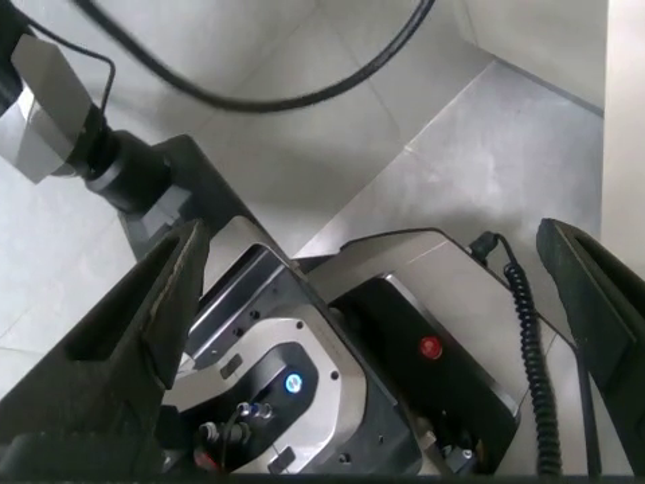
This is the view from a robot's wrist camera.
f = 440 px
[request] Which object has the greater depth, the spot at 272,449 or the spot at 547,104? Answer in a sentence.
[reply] Comparing the spot at 272,449 with the spot at 547,104, the object at greater depth is the spot at 547,104.
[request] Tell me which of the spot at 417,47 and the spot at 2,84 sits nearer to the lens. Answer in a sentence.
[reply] Of the spot at 417,47 and the spot at 2,84, the one in front from the camera's view is the spot at 2,84.
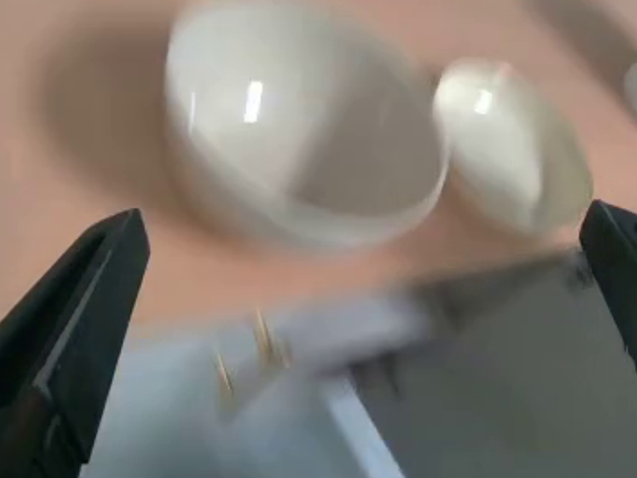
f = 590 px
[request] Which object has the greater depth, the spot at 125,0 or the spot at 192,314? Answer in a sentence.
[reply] Comparing the spot at 125,0 with the spot at 192,314, the object at greater depth is the spot at 125,0.
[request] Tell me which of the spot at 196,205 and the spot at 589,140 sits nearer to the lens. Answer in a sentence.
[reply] Of the spot at 196,205 and the spot at 589,140, the one in front from the camera's view is the spot at 196,205.
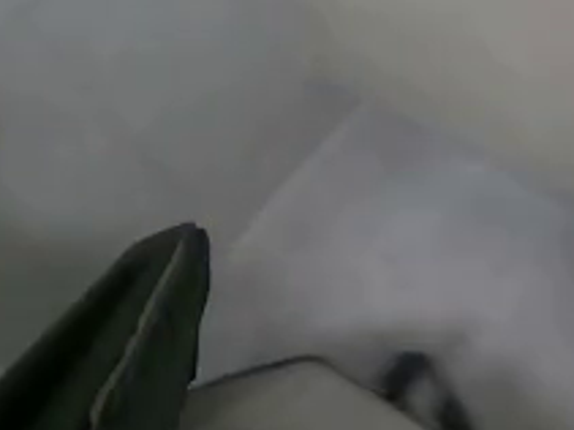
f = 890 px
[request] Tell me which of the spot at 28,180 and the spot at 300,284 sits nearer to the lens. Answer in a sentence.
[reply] Of the spot at 28,180 and the spot at 300,284, the one in front from the camera's view is the spot at 28,180.
